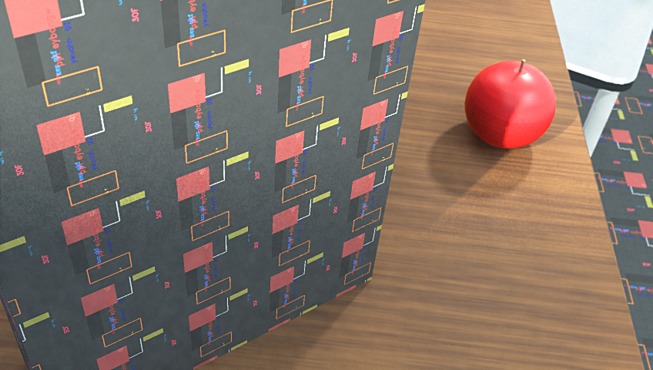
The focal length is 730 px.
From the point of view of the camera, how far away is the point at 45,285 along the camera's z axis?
312 millimetres

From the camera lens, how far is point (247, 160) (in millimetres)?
337

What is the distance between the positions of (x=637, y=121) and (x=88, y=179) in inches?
74.22

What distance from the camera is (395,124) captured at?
0.387 meters

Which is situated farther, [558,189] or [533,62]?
[533,62]

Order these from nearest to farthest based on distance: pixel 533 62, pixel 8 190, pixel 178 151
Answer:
pixel 8 190, pixel 178 151, pixel 533 62

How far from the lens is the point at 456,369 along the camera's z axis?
44.0 cm

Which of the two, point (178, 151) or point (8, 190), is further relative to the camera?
point (178, 151)

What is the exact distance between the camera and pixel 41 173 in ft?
0.898

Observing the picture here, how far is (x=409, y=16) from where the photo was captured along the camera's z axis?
1.113 ft

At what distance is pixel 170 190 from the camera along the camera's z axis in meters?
0.320

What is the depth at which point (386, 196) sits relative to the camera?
428 millimetres

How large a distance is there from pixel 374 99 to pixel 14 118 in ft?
0.567

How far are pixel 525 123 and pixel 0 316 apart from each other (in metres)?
0.382

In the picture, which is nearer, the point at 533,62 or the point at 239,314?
the point at 239,314

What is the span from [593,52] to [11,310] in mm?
1199

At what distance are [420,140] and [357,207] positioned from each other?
0.187m

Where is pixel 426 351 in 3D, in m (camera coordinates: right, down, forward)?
(0.061, 0.101, 0.448)

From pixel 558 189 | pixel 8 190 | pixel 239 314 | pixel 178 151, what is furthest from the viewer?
pixel 558 189

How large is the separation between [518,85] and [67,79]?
1.231 feet

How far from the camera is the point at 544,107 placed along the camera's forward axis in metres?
0.550

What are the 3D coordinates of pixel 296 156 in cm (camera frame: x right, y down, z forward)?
(-1.4, -1.4, 35.6)

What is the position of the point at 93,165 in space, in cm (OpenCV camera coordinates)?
(-9.1, -0.8, 28.6)
